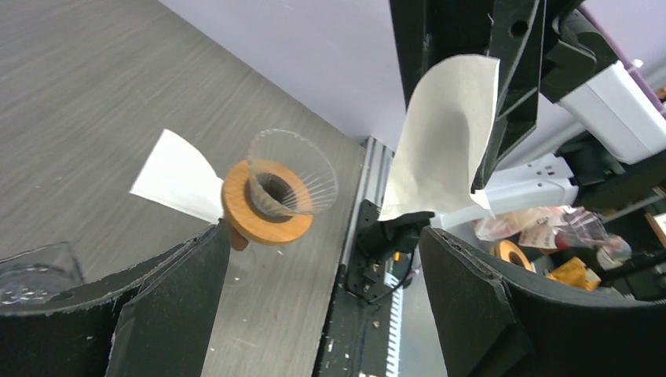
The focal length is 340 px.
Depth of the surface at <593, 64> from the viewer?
26.6cm
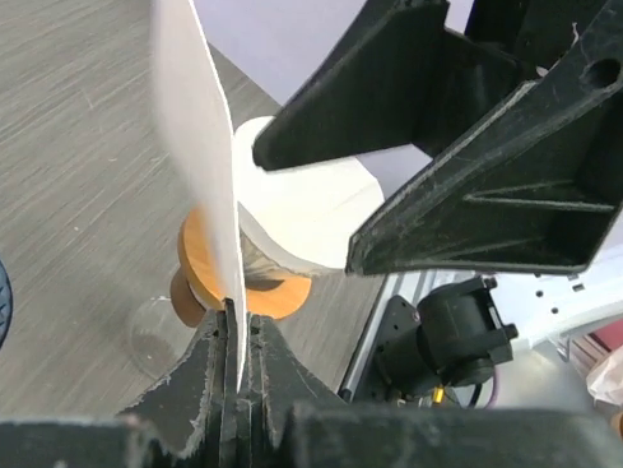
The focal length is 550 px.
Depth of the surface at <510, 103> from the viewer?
16.2cm
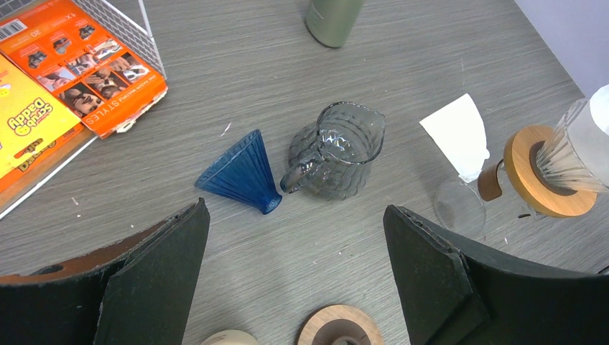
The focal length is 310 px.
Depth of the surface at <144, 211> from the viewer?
34.9cm
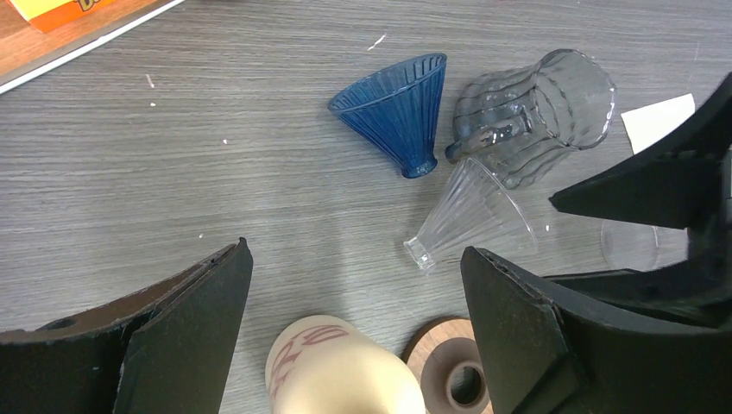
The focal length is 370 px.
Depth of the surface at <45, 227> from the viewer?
24.3cm
